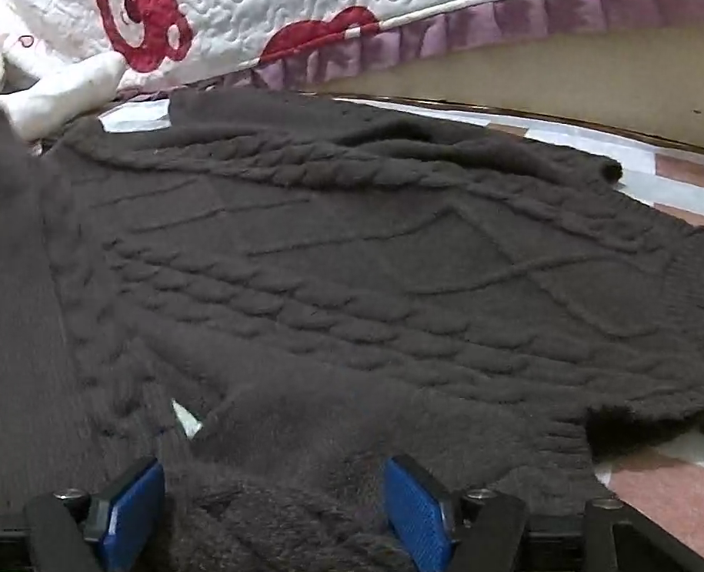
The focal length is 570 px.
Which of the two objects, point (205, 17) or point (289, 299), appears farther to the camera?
point (205, 17)

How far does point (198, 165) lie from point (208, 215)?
10.7 cm

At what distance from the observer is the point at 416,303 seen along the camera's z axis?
1.015 ft

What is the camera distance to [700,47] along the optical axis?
0.47 metres

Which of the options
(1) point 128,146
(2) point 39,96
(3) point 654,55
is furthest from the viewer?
(2) point 39,96

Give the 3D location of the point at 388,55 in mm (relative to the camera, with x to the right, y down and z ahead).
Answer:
(51, -278, 656)

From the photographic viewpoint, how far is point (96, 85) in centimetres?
80.6

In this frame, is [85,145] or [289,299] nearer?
[289,299]

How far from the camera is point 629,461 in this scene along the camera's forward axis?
0.738ft

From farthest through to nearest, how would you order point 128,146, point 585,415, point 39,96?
1. point 39,96
2. point 128,146
3. point 585,415

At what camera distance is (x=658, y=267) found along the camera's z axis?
32.4 centimetres

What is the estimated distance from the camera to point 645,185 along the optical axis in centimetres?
45.2

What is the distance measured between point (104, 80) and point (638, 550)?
933 millimetres

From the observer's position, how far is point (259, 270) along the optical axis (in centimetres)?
33.9

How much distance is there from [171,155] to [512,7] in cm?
39.1

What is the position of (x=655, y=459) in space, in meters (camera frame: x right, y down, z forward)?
(0.139, 0.073, 0.224)

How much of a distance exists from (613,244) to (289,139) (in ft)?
0.94

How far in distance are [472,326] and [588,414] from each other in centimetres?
8.7

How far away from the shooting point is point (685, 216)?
1.331ft

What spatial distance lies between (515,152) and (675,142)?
270mm

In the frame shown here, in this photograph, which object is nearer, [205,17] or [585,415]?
[585,415]

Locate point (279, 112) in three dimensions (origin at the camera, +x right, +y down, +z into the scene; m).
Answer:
(-0.076, -0.193, 0.612)

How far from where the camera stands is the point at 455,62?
62.3 cm
